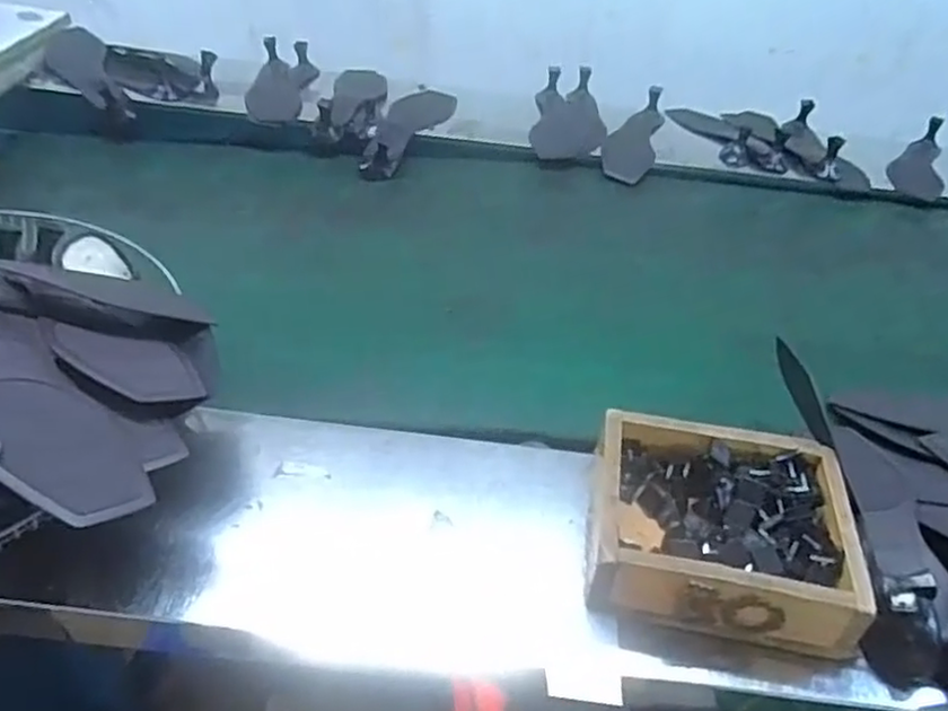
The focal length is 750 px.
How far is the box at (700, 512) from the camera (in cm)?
55.6
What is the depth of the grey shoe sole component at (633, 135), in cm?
114.8
